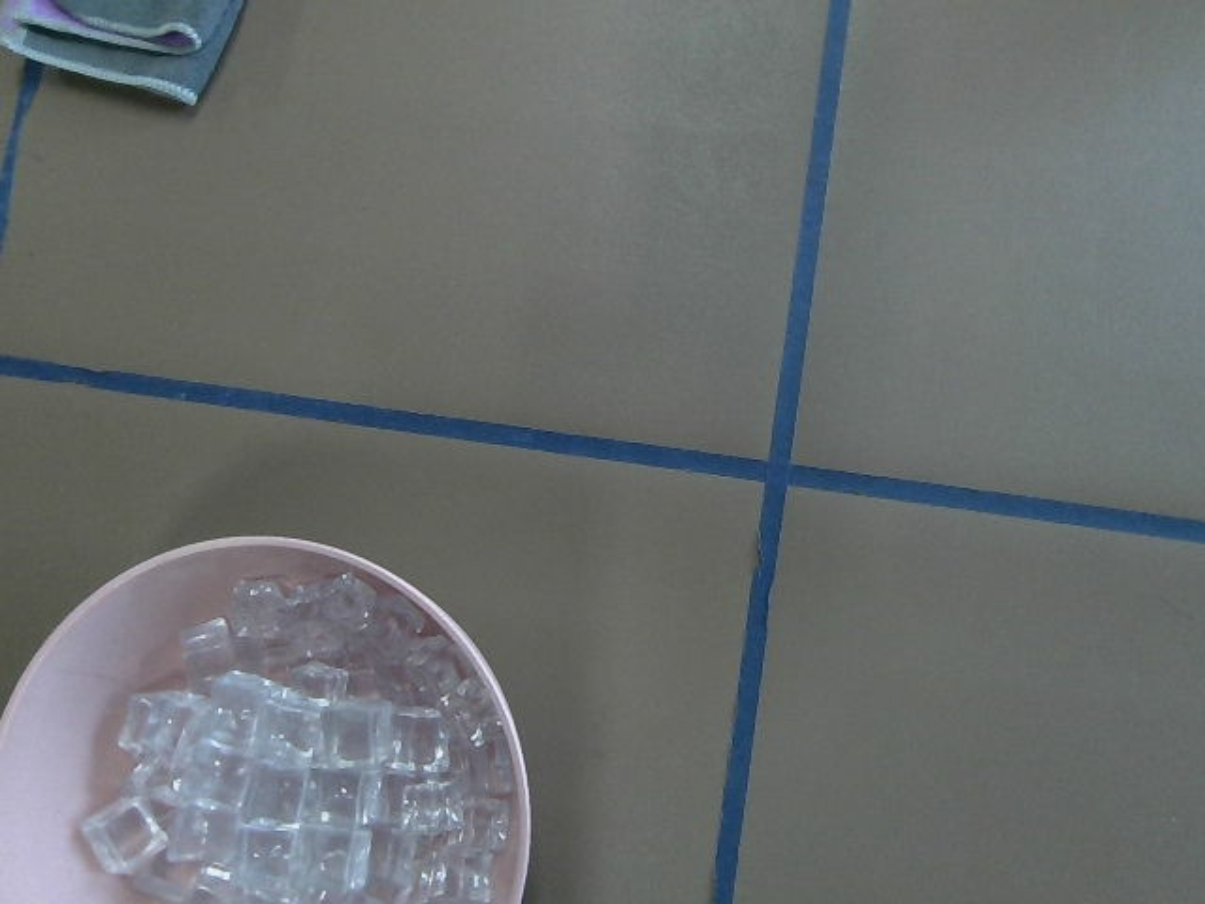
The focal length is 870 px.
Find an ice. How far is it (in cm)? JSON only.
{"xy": [123, 833], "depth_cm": 35.3}
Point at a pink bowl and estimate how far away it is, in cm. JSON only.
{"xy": [115, 648], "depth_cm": 35.1}
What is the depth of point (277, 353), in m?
0.427
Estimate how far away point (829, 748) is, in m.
0.394
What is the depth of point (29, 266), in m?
0.439
